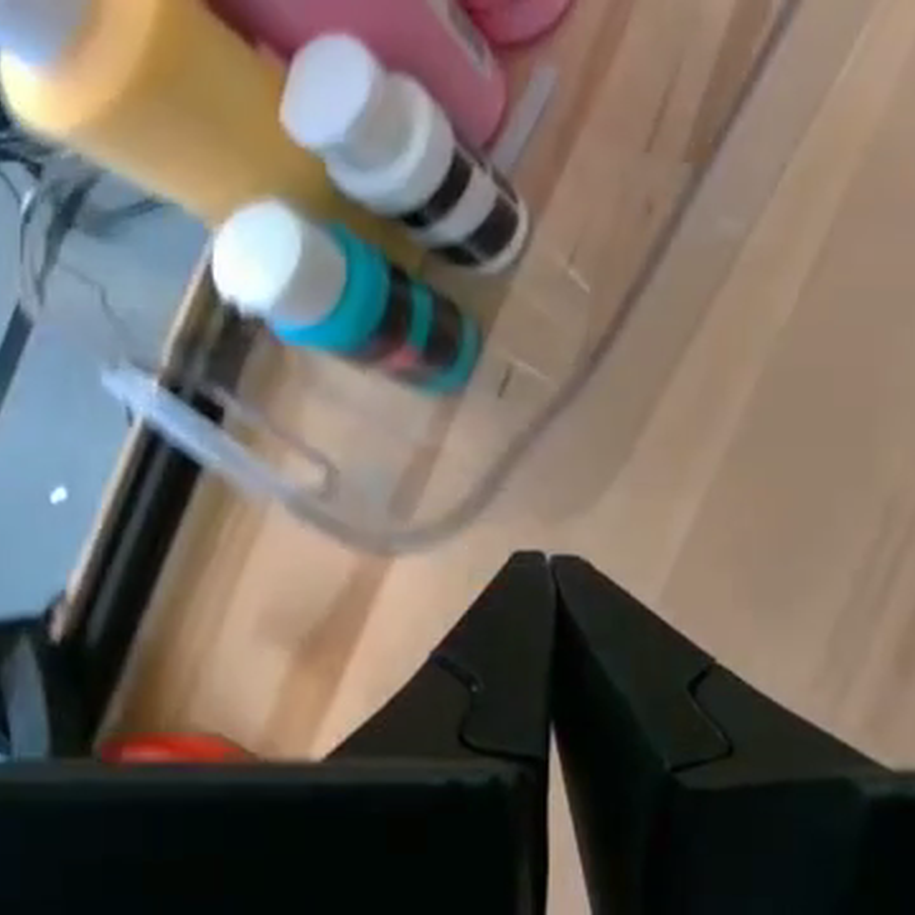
width of the tiny blue bottle at (301, 275) less than 50 millimeters?
Answer: yes
To place the tiny blue bottle at (301, 275) at the yellow bottle at (130, 77), which direction across the image would it travel, left or right?
Answer: left
Tell me whether the yellow bottle at (130, 77) needs to go down or up in the image to reach the tiny blue bottle at (301, 275).
Answer: down
